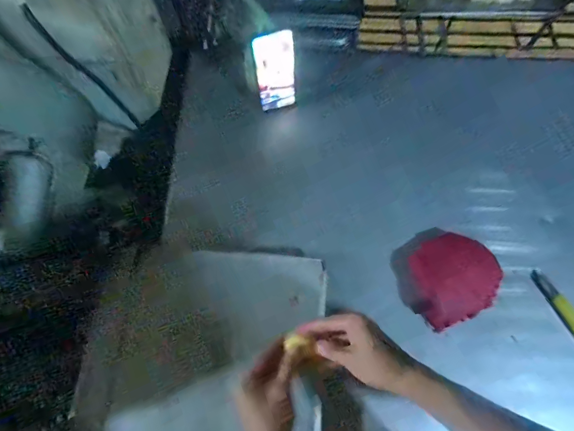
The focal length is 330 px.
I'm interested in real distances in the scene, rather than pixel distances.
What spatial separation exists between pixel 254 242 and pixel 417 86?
551 millimetres

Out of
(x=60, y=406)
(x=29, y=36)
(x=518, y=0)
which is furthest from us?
(x=518, y=0)

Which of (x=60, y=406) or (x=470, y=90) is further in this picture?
(x=470, y=90)

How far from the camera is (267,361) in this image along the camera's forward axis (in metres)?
0.43

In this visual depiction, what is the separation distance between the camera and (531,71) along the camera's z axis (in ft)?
2.32

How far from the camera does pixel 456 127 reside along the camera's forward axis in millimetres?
772

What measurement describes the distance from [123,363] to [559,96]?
986 mm

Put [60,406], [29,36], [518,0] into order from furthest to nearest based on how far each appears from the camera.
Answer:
1. [518,0]
2. [29,36]
3. [60,406]

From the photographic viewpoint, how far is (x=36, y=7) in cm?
57.6

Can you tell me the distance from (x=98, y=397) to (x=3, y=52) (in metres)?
0.59

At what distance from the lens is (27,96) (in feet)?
1.88

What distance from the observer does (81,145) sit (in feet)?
1.99

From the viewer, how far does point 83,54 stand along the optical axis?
63.1cm

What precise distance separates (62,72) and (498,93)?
90.7 centimetres

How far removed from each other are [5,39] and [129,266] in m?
0.44

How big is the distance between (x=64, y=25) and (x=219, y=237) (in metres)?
0.49

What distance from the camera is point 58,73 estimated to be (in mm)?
611

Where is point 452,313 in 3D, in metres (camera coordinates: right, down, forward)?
(0.285, 0.169, 0.563)

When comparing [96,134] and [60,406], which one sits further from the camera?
[96,134]

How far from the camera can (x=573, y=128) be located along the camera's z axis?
67.3 centimetres

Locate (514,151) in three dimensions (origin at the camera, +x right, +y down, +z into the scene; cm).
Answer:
(49.3, -13.8, 70.7)

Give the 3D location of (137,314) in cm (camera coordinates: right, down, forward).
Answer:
(-25.4, 16.8, 55.4)
